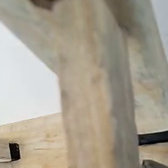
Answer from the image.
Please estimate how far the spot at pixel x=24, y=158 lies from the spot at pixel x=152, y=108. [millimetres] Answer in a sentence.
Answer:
Measured point to point, the spot at pixel x=24, y=158 and the spot at pixel x=152, y=108 are 131 mm apart.
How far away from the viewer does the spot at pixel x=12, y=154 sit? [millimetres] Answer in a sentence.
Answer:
Seen from the camera, the spot at pixel x=12, y=154 lies at a depth of 200 mm.
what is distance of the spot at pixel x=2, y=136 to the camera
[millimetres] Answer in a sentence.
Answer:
The spot at pixel x=2, y=136 sits 224 mm from the camera.
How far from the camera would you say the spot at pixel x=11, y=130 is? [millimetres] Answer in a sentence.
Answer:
From the lens, the spot at pixel x=11, y=130 is about 220 mm away.
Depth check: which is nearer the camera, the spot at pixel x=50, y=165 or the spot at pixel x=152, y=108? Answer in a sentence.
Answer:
Out of the spot at pixel x=50, y=165 and the spot at pixel x=152, y=108, closest to the camera is the spot at pixel x=152, y=108.
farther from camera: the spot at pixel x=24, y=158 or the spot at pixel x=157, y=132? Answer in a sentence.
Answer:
From the camera's viewpoint, the farther of the spot at pixel x=24, y=158 and the spot at pixel x=157, y=132 is the spot at pixel x=24, y=158.
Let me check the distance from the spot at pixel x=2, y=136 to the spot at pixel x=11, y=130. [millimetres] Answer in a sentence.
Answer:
The estimated distance from the spot at pixel x=11, y=130 to the spot at pixel x=2, y=136 is 11 mm.
